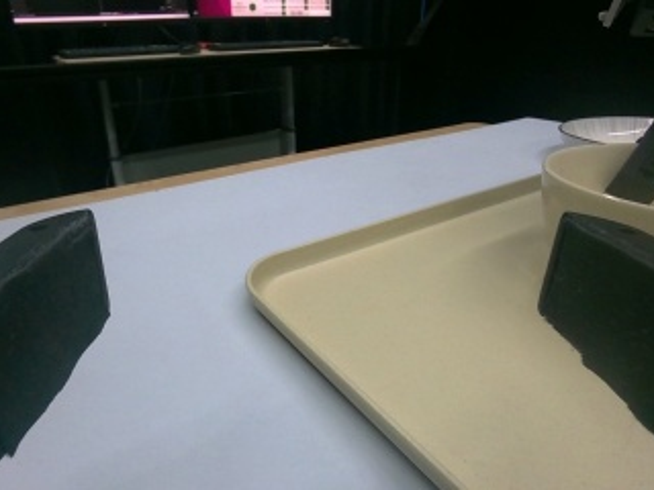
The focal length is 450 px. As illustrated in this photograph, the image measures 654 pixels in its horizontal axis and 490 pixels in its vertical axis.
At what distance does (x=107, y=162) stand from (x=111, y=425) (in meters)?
1.713

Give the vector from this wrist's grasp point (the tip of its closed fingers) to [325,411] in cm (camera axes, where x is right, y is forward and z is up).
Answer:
(0.3, 6.6, -7.0)

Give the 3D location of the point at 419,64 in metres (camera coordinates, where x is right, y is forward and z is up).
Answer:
(0.330, 1.614, 0.648)

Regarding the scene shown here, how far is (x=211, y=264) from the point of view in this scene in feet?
0.922

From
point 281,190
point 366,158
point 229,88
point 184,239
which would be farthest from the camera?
point 229,88

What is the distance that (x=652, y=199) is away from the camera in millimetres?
268

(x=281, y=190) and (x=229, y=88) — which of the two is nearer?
(x=281, y=190)

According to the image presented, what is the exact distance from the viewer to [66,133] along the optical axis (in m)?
1.540

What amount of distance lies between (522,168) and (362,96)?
1486 millimetres

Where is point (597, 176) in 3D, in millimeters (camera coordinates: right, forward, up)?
(165, 283, 42)

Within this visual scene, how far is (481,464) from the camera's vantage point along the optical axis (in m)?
0.153

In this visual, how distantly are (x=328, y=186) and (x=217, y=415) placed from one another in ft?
0.927

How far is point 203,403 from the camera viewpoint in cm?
17.6

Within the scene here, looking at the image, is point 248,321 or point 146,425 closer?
point 146,425

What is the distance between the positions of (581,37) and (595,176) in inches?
33.33

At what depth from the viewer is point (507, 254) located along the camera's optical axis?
29.5 cm

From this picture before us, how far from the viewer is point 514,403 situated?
0.586 feet

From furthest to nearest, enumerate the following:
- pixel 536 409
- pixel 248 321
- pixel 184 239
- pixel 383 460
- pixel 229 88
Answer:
pixel 229 88, pixel 184 239, pixel 248 321, pixel 536 409, pixel 383 460

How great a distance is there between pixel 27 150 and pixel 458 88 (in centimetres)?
144.5

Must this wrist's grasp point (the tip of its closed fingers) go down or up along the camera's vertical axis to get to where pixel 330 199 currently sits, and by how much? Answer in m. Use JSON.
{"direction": "up", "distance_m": 0.036}

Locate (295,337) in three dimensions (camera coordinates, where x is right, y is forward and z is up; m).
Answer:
(-0.014, 0.195, -0.041)

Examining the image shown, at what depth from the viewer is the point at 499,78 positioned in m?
1.202

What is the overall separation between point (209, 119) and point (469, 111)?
987mm

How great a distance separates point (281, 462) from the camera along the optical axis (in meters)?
0.152

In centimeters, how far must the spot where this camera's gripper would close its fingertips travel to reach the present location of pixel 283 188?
31.5

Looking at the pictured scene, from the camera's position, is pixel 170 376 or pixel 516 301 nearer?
pixel 170 376

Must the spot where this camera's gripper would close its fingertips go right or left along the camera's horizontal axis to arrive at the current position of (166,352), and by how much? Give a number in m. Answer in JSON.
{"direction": "left", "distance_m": 0.072}
